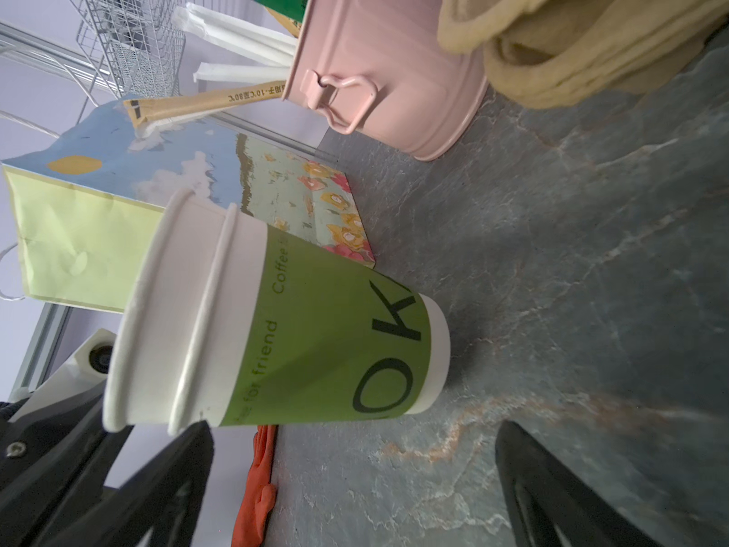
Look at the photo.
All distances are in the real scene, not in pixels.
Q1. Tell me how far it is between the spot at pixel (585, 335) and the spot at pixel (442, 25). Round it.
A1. 0.11 m

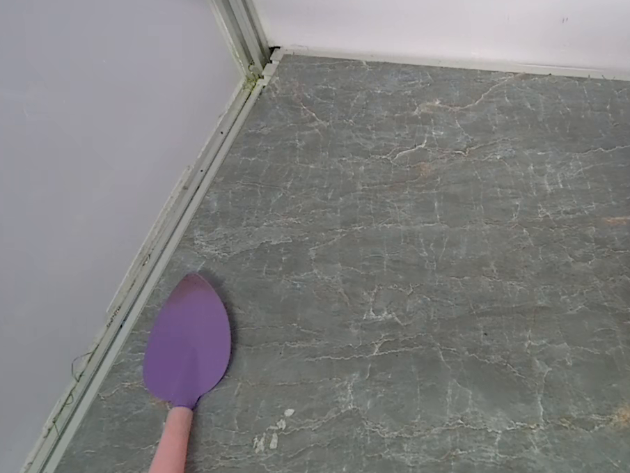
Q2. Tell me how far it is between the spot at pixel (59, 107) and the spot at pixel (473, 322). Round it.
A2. 0.40 m

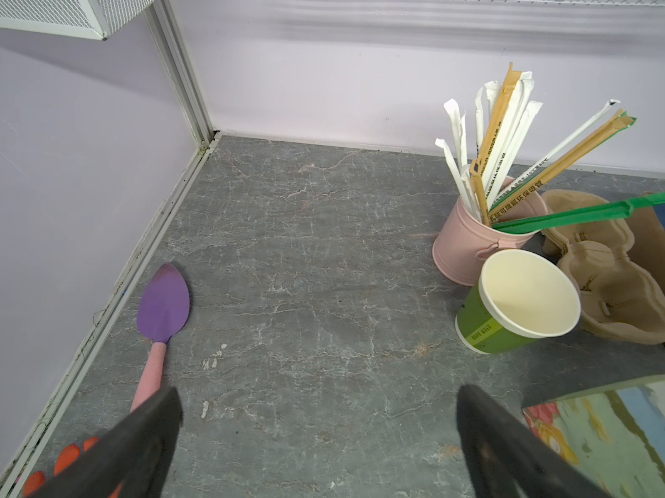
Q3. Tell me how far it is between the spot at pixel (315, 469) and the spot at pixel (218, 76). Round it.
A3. 0.63 m

